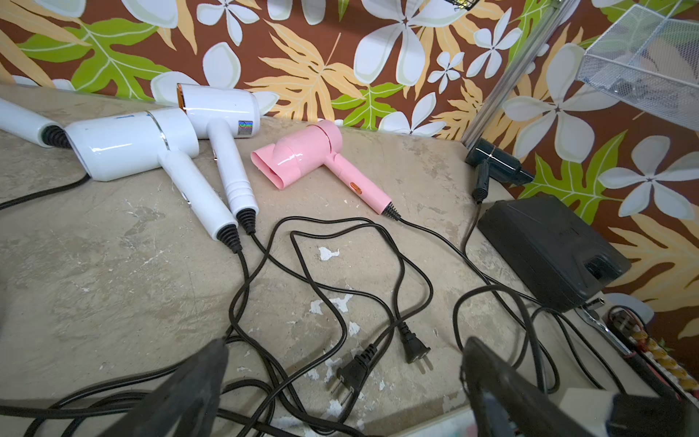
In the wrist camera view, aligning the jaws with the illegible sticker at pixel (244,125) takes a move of 17.1 cm to the left and 2.9 cm up.
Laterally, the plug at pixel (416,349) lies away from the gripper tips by 7.8 cm to the right.
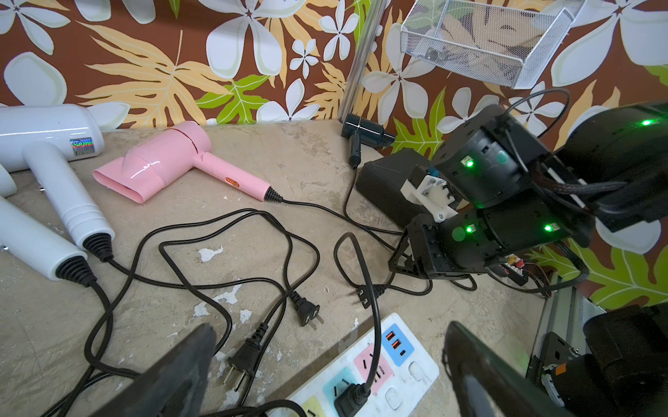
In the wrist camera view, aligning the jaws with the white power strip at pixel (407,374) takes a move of 8.3 cm to the right and 18.4 cm down.
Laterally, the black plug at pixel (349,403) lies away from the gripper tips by 1.6 cm to the right.
